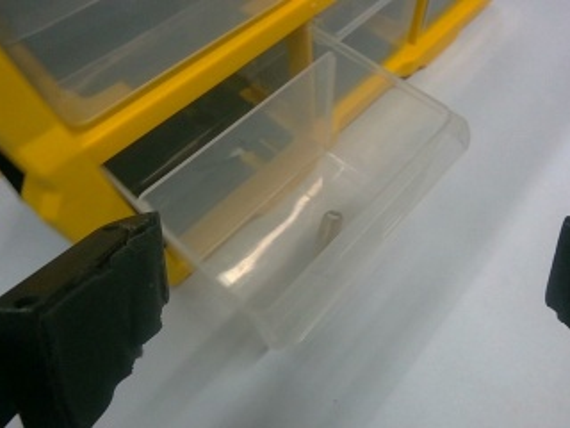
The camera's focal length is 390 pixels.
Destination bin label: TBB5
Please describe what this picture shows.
The picture shows a yellow-framed unit with transparent drawers, one of which is pulled open with a small metallic piece inside, while dark gripper jaws appear at the left and right edges.
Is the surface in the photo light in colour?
Yes, it is light.
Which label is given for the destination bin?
The destination bin label is TBB5.
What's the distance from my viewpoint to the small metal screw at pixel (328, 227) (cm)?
22.0 cm.
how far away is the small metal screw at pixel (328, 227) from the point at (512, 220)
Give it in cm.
12.6 cm.
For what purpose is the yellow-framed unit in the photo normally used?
It is normally used for storing and sorting small items.
